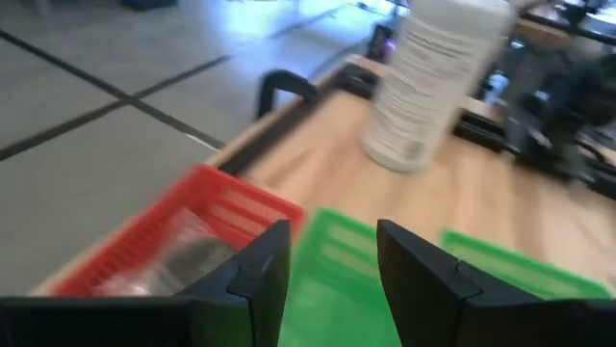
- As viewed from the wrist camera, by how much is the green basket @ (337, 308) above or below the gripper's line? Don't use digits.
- down fifteen centimetres
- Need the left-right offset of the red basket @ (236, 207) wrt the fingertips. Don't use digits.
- left eight centimetres
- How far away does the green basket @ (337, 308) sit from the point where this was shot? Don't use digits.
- twenty-seven centimetres
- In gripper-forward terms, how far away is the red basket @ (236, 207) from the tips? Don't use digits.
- seventeen centimetres
